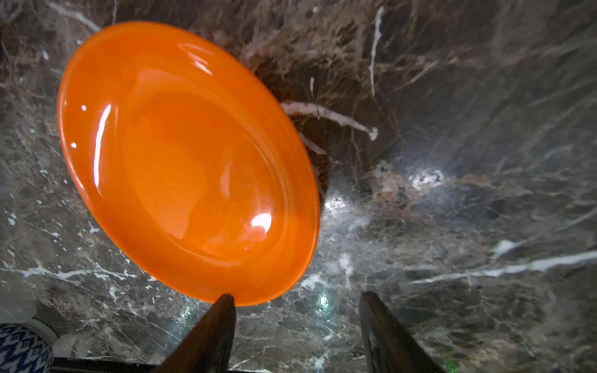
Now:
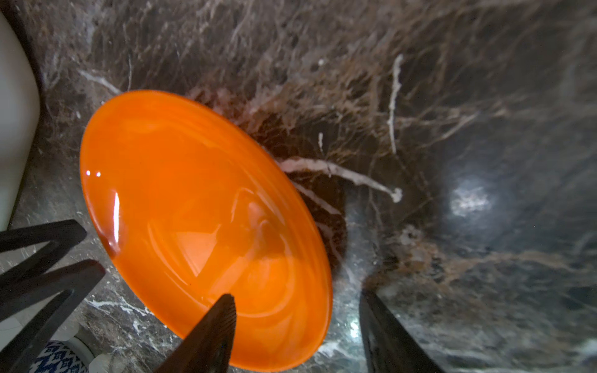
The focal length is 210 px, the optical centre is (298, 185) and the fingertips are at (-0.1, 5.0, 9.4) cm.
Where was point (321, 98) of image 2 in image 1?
[314, 43]
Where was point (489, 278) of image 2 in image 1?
[439, 200]
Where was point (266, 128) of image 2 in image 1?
[261, 72]
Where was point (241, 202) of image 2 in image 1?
[235, 145]
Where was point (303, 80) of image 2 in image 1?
[298, 26]
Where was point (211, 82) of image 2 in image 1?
[208, 24]
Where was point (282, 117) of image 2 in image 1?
[277, 61]
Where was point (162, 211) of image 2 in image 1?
[151, 160]
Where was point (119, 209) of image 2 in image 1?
[99, 161]
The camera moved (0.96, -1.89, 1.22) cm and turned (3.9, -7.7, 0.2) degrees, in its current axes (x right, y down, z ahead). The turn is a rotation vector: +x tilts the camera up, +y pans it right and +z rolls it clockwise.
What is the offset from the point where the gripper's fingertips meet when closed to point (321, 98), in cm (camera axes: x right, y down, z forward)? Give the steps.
Same point in image 1: (314, 43)
Lens distortion: small, but non-square pixels can throw off triangulation
Depth: about 7.5 cm
Right of the camera: about 0.8 cm
Down from the camera: about -2.9 cm
From the fingertips = (right, down, depth) - fingertips = (0.8, -2.9, 7.5) - (-0.1, 5.0, 9.4) = (0.9, -7.9, -1.9) cm
Between the fingers? no
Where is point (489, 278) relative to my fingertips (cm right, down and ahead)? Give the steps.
Same point in image 1: (439, 200)
Lens distortion: small
Corrected for the turn = (439, 200) rotated by (-3.9, 7.7, -0.2) degrees = (486, 216)
Disparity in y = 216 - 278 = -62 px
Pixels from centre = 216 - 185 = 31 px
Depth = (focal length * move down - pixels from centre * move ahead) / disparity = (210 * (-1.89) - 31 * 1.22) / (-62) = (-396.9 - 37.82) / (-62) = -434.72 / (-62) = 7.0 cm
Right of the camera: about 6.4 cm
Down from the camera: about 2.9 cm
From the fingertips = (right, down, depth) - fingertips = (6.4, 2.9, 7.0) - (-0.1, 5.0, 9.4) = (6.5, -2.1, -2.4) cm
Between the fingers? no
